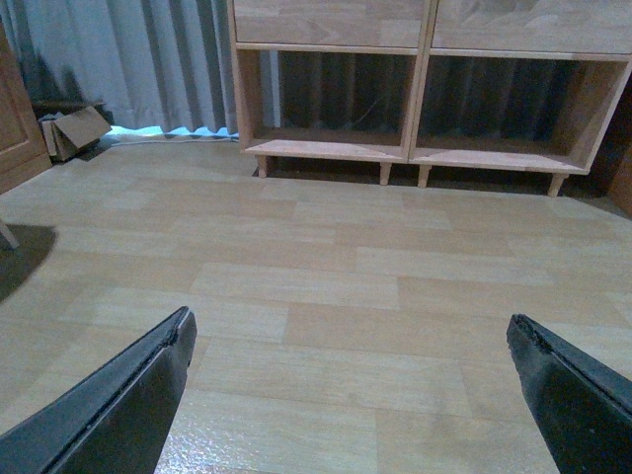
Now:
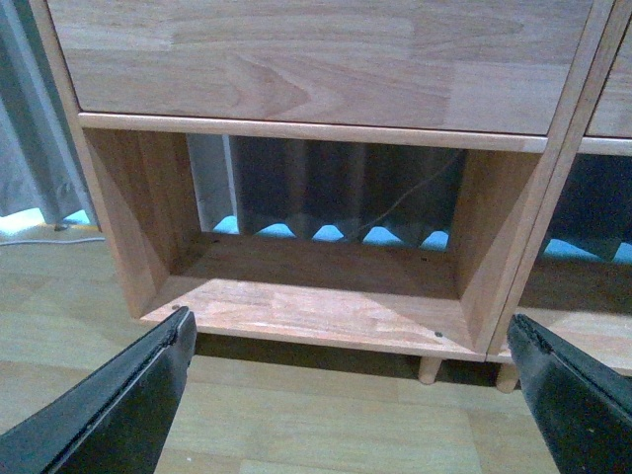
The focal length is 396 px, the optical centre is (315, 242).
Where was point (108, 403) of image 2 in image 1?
on the gripper
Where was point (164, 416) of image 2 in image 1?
on the gripper
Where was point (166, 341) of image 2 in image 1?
on the gripper
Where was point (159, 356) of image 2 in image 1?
on the gripper
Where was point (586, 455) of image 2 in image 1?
on the gripper
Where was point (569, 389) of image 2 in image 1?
on the gripper
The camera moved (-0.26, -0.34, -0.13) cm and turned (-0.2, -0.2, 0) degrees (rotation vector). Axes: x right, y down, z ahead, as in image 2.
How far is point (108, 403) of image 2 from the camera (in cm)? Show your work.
Match in image 1: it moves with the camera, so can't triangulate
Depth by eye ~ 6.7 cm
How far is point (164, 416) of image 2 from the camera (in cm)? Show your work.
Match in image 1: it moves with the camera, so can't triangulate
Depth by eye ~ 8.7 cm
